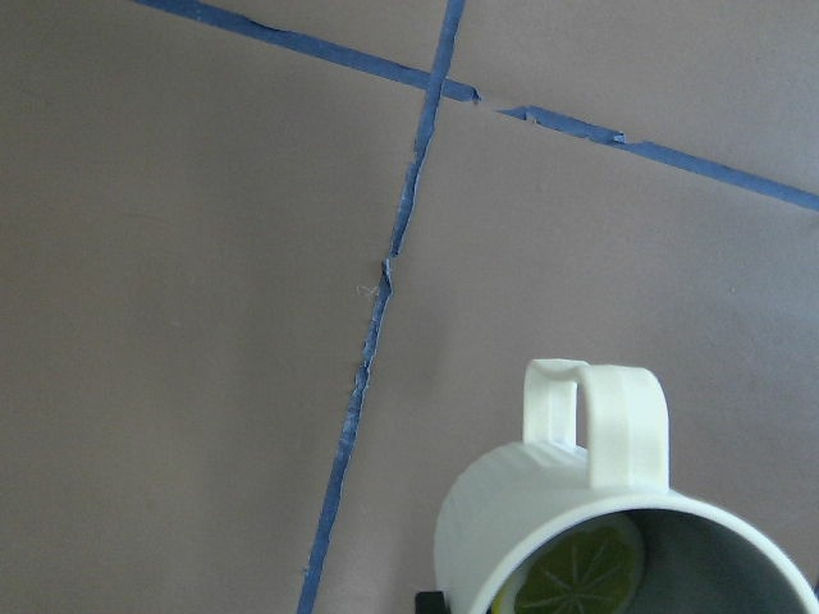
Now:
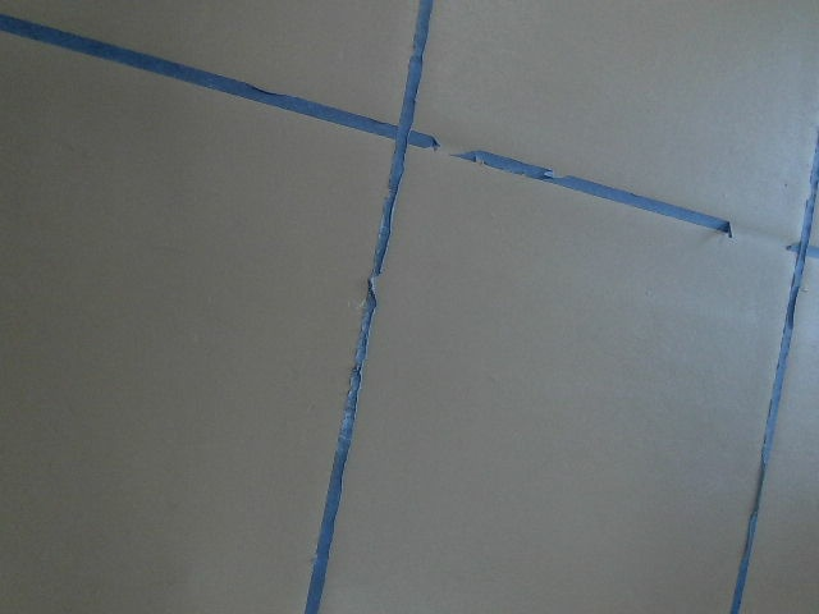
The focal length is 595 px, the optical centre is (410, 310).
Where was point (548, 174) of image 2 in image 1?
[618, 139]
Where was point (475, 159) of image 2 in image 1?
[526, 117]
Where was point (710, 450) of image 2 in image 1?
[787, 480]
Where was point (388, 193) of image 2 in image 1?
[413, 157]
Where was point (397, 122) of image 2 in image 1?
[429, 68]
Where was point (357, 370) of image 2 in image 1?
[364, 366]
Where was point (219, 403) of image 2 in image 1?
[203, 396]
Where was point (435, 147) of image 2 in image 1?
[476, 101]
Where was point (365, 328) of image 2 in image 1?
[376, 318]
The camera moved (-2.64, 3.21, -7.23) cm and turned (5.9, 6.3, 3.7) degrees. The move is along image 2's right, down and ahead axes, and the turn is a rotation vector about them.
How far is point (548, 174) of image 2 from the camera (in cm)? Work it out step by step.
In image 1: (618, 139)
Lens distortion: small
Corrected for the turn = (618, 139) rotated by (-5.9, -6.3, -3.7) degrees = (534, 198)
Parallax in y = 198 − 174 = 24 px
Pixels from centre = 198 − 310 = -112 px
Depth = (focal length × move down − pixels from centre × move ahead) / parallax = (595 × 3.21 − (-112) × (-7.23)) / 24 = (1909.95 − 809.76) / 24 = 1100.19 / 24 = 45.8 cm
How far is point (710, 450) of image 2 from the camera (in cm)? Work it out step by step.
In image 1: (787, 480)
Lens distortion: small
Corrected for the turn = (787, 480) rotated by (-5.9, -6.3, -3.7) degrees = (723, 513)
Parallax in y = 513 − 450 = 63 px
Pixels from centre = 513 − 310 = 203 px
Depth = (focal length × move down − pixels from centre × move ahead) / parallax = (595 × 3.21 − 203 × (-7.23)) / 63 = (1909.95 − (-1467.69)) / 63 = 3377.64 / 63 = 53.6 cm
